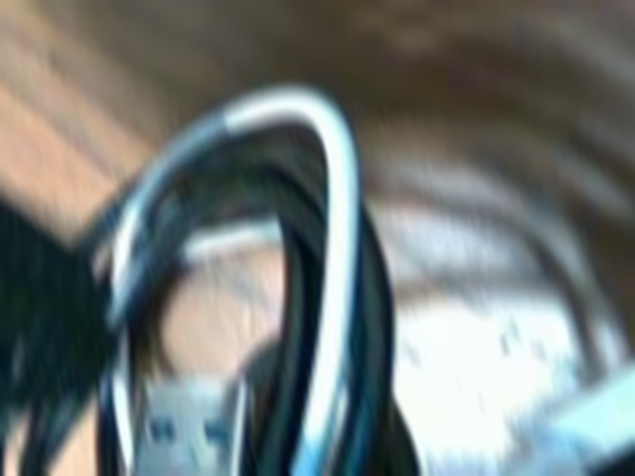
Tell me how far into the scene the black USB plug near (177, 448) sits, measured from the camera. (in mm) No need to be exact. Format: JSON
{"result_mm": 115}

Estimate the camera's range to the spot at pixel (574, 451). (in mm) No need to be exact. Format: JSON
{"result_mm": 108}

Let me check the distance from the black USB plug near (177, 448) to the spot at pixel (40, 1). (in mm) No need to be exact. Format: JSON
{"result_mm": 119}

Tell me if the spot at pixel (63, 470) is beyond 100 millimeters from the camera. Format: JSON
{"result": true}

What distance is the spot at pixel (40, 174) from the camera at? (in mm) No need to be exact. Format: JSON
{"result_mm": 209}

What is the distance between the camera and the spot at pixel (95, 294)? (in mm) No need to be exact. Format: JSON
{"result_mm": 143}

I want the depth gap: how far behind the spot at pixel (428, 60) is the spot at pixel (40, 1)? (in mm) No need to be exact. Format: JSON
{"result_mm": 47}

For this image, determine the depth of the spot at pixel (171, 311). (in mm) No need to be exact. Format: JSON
{"result_mm": 191}

